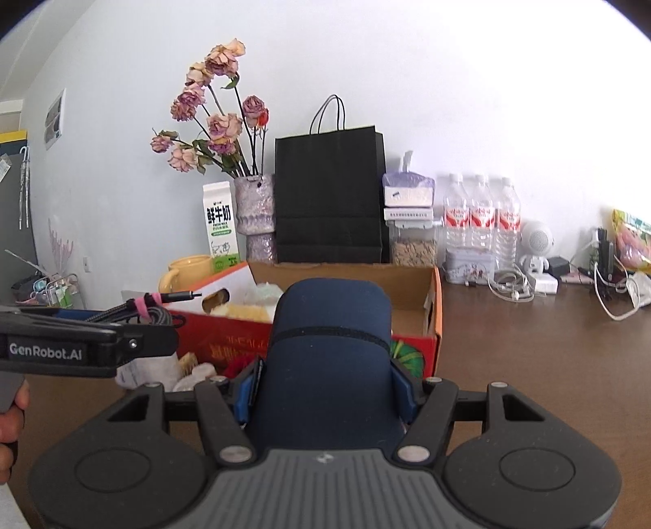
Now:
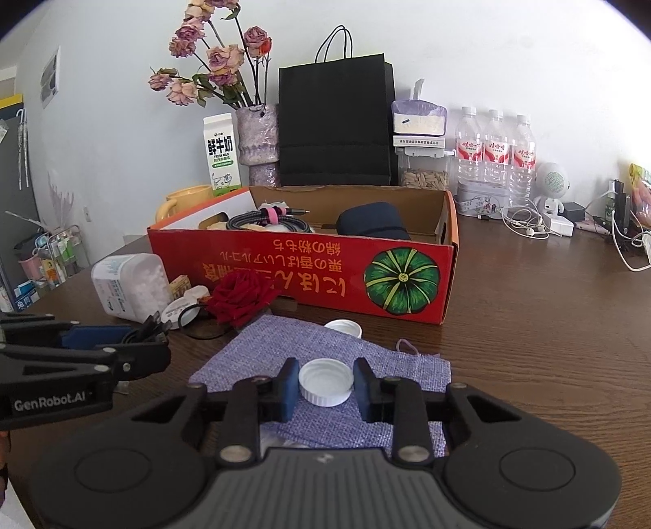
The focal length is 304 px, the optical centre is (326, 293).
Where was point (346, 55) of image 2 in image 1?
[339, 126]
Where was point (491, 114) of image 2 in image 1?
[477, 180]
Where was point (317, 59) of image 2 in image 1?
[312, 130]
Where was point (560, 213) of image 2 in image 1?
[545, 270]
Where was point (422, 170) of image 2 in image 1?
[412, 240]
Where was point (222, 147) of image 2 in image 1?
[220, 216]
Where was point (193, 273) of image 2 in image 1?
[200, 351]
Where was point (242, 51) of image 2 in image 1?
[240, 120]
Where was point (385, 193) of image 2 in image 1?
[377, 272]
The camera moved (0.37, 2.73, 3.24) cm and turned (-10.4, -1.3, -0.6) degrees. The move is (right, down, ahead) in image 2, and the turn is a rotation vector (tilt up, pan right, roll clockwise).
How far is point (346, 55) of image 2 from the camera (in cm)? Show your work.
In image 1: (339, 126)
Lens distortion: too large to triangulate
Estimated depth ≈ 54.9 cm
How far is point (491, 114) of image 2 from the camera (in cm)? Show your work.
In image 1: (477, 180)
Lens distortion: too large to triangulate
Estimated depth ≈ 49.5 cm
